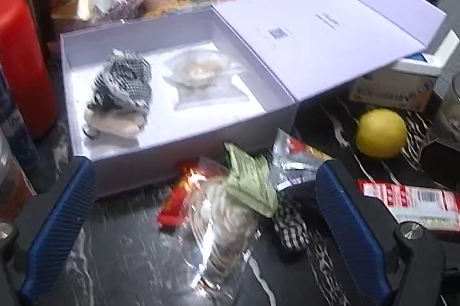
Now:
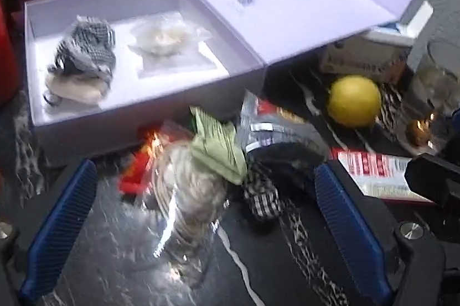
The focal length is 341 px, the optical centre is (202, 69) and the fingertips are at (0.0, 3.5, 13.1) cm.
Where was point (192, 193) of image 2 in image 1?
[226, 226]
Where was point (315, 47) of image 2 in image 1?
[345, 82]
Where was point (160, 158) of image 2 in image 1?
[197, 193]
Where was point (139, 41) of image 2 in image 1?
[174, 74]
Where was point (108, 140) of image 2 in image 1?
[146, 174]
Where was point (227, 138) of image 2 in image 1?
[259, 172]
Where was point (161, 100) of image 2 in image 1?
[198, 138]
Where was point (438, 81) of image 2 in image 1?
out of view
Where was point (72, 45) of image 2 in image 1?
[110, 82]
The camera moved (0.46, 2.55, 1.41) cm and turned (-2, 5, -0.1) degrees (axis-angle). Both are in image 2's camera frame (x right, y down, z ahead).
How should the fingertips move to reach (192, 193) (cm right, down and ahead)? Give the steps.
Same point in image 1: (226, 226)
Lens distortion: too large to triangulate
Depth by eye ≈ 24.8 cm
Right of the camera ≈ -0.8 cm
Down from the camera ≈ 9.5 cm
Offset = (right, down, depth) - fingertips = (-0.8, 9.5, 24.8) - (0.0, 3.5, 13.1) = (-0.8, 6.0, 11.7) cm
Between the fingers? no
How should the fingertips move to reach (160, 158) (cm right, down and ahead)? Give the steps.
Same point in image 1: (197, 193)
Lens distortion: too large to triangulate
Depth by eye ≈ 26.2 cm
Right of the camera ≈ -3.3 cm
Down from the camera ≈ 7.0 cm
Offset = (right, down, depth) - fingertips = (-3.3, 7.0, 26.2) - (0.0, 3.5, 13.1) = (-3.3, 3.5, 13.1) cm
Between the fingers? no
